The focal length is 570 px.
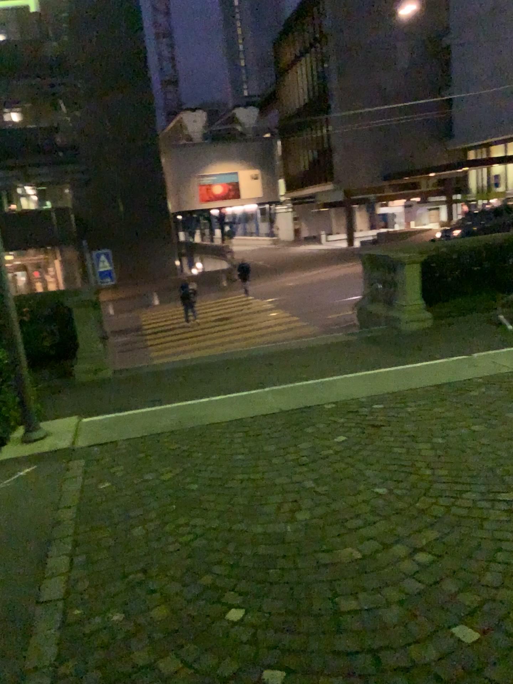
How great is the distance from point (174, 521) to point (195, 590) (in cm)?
66

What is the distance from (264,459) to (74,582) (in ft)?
4.97

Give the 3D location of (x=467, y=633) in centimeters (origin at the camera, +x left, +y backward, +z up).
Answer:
(-78, -210, -110)

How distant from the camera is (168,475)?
12.2ft

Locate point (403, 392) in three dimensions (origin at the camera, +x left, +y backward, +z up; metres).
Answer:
(-1.27, -4.89, -0.50)

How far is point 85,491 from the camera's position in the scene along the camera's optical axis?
359cm

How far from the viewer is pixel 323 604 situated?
91.5 inches

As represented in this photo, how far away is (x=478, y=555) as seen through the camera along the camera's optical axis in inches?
100.0

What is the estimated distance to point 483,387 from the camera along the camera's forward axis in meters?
4.73

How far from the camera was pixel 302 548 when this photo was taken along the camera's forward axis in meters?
2.75

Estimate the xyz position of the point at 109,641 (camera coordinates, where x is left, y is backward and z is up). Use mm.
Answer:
(574, -2242, -1207)

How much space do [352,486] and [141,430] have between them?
6.51 ft

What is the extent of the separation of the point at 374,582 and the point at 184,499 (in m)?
1.32

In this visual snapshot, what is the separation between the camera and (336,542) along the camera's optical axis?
277cm

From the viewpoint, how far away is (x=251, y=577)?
101 inches

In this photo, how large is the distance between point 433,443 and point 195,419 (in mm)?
1941

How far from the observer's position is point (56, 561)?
112 inches
